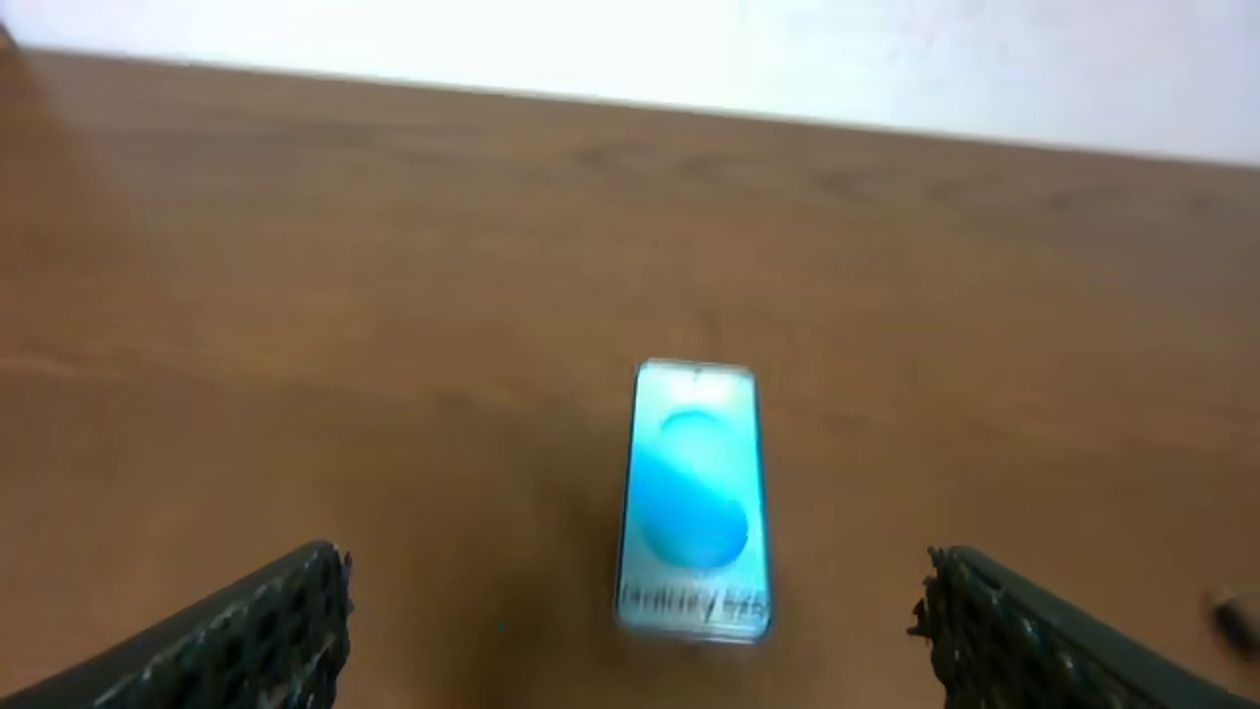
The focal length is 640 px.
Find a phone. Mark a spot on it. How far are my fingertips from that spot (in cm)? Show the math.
Where the fingertips would meet: at (627, 582), depth ~ 9.5 cm
Phone: at (693, 564), depth ~ 29.1 cm
Forward = object depth - fingertip depth = 29.1 - 9.5 = 19.6 cm
Right of the fingertips ~ 2.8 cm
Down from the fingertips ~ 6.1 cm
Straight-line distance = sqrt(forward**2 + right**2 + down**2) = sqrt(19.6**2 + 2.8**2 + 6.1**2) = 20.7 cm
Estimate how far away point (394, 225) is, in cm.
44.4
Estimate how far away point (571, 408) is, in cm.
35.5
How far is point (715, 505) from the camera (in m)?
0.31
